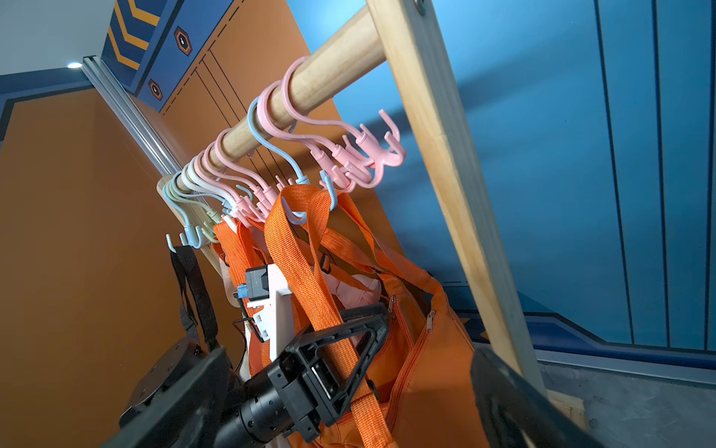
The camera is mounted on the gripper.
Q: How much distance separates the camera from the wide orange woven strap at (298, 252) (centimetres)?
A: 24.2 centimeters
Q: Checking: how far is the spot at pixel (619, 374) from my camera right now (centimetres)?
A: 40.2 centimeters
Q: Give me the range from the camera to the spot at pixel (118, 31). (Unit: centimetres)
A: 57.8 centimeters
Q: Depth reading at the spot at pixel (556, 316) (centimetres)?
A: 45.8 centimeters
